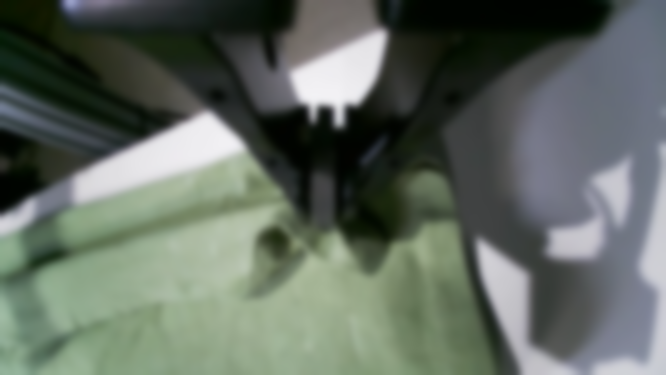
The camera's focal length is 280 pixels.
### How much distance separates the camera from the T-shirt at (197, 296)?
0.172 metres.

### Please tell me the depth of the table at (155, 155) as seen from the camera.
0.213 metres.

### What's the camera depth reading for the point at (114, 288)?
0.189 metres.

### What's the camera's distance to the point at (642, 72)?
0.124 metres.

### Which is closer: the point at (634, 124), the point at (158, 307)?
The point at (634, 124).

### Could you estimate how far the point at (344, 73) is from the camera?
0.177 metres.

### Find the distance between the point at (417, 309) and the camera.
0.128 metres.

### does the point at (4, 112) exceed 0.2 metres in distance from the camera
Yep.

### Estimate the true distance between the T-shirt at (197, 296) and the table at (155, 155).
0.111 metres.

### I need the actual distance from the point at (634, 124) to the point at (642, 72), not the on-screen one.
0.026 metres.

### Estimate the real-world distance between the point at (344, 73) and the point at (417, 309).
0.139 metres.

